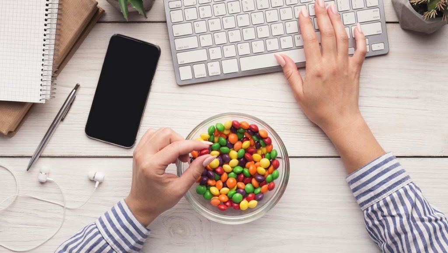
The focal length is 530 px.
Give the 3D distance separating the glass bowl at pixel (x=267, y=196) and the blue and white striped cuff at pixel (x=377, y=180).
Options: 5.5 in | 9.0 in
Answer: 5.5 in
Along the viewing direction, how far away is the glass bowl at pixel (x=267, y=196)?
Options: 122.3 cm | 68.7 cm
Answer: 68.7 cm
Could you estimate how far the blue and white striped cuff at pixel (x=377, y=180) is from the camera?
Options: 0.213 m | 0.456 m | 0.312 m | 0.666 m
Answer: 0.666 m
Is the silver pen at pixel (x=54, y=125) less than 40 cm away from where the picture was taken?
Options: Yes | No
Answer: No
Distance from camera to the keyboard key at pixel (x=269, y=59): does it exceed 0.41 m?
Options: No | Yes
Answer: Yes
